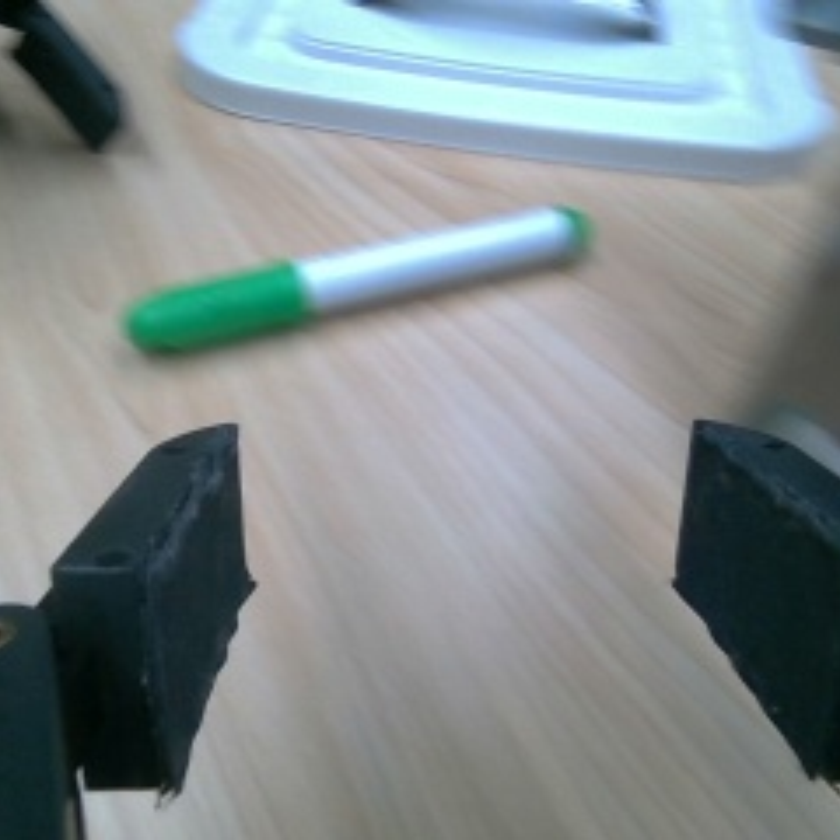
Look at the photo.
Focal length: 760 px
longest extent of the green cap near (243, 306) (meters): 0.05
